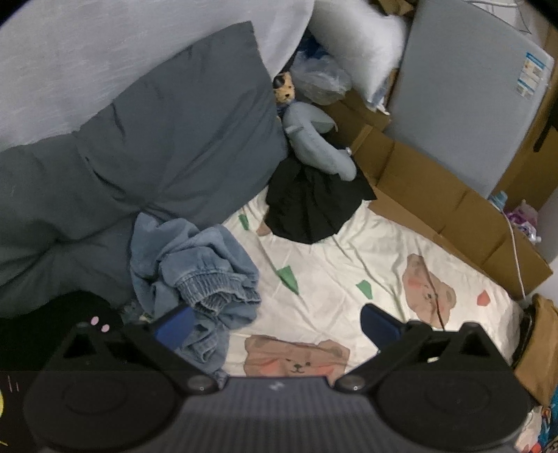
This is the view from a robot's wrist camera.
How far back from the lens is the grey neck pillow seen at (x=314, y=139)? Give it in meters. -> 0.692 m
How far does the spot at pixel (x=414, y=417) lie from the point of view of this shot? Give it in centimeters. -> 4.0 cm
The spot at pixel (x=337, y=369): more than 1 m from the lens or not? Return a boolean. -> false
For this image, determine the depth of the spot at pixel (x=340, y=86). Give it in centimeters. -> 68.5 cm
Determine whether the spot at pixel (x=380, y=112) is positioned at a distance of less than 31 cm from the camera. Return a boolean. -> false
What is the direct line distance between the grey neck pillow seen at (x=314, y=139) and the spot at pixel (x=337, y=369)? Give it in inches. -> 23.7 in
